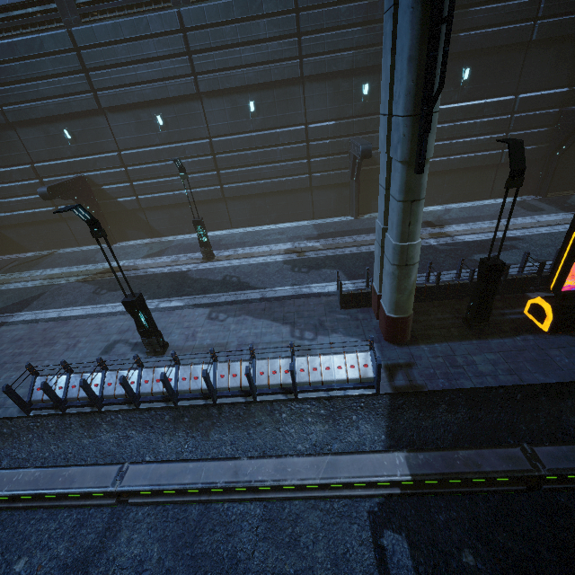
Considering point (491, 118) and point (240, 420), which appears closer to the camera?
point (240, 420)

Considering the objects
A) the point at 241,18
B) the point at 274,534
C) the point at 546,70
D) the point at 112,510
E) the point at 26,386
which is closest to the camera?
the point at 274,534

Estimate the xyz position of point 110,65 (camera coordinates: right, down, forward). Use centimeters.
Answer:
(-980, -1234, 1595)

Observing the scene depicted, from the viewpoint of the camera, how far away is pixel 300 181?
19.0 metres

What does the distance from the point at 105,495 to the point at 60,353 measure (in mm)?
6343

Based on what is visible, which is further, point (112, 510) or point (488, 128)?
point (488, 128)

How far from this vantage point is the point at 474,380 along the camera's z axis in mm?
8039

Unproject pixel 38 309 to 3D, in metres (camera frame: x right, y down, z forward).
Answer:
(-12.66, 1.12, 14.59)

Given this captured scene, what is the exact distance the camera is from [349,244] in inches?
642

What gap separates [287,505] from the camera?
277 inches

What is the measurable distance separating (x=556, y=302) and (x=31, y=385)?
1673 cm

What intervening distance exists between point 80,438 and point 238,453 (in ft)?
16.4

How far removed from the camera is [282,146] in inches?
708

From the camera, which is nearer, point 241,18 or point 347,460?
point 347,460

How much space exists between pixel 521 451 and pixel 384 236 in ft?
20.7

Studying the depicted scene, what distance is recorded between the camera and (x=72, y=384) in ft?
29.8

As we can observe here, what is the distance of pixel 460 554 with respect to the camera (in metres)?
5.92

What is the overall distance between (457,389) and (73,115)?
24.1m

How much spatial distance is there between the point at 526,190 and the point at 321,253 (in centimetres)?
1530

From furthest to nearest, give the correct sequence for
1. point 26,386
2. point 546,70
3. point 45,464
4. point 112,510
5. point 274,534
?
1. point 546,70
2. point 26,386
3. point 45,464
4. point 112,510
5. point 274,534

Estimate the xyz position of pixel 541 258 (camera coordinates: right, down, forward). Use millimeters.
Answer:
(11270, -1297, 12766)

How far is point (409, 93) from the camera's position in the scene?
5898 millimetres

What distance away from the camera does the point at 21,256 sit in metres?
21.8
